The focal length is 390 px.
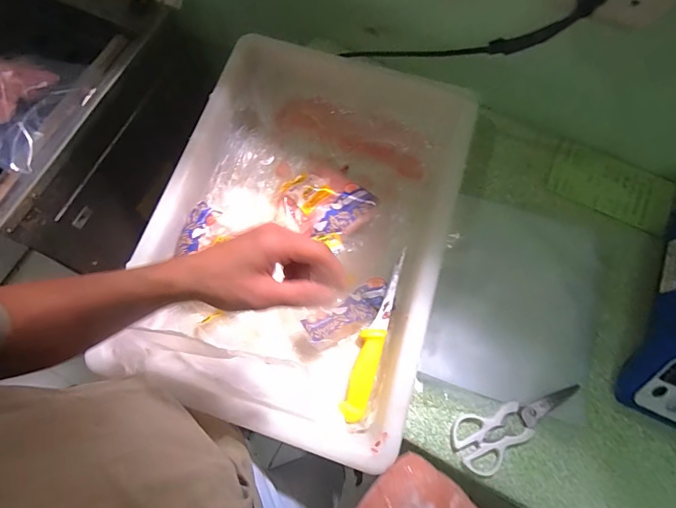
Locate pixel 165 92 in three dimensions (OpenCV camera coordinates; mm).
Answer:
(-391, -364, 856)

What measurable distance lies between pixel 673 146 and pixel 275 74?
701mm

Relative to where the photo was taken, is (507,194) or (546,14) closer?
(546,14)

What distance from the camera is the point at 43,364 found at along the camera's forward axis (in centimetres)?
34.5

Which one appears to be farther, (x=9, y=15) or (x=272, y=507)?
(x=9, y=15)

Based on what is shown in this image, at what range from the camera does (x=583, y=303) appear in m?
0.630

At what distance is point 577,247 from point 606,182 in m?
0.139

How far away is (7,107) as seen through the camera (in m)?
0.647

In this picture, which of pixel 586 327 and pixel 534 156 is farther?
pixel 534 156

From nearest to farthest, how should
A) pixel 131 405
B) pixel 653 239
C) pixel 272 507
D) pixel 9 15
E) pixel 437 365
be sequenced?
1. pixel 131 405
2. pixel 272 507
3. pixel 437 365
4. pixel 653 239
5. pixel 9 15

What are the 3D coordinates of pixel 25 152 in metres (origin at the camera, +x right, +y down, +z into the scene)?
(-0.533, -0.172, 0.630)

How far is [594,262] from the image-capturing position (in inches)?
25.65

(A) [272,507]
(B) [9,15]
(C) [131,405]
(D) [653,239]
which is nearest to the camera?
(C) [131,405]

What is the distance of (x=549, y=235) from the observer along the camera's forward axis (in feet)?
2.166

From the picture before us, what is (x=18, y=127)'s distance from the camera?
2.085 feet

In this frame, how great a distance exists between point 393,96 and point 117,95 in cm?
49.2

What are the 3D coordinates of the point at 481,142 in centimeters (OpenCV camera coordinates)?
(25.1, -19.6, 70.6)

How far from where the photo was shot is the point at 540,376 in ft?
1.916

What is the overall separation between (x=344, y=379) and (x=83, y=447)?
34.0 centimetres

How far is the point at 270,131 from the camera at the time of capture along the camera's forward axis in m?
0.684

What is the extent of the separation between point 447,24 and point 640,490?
2.596 feet

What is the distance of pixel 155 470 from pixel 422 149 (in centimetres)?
57.8

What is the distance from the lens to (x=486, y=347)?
59.5 centimetres
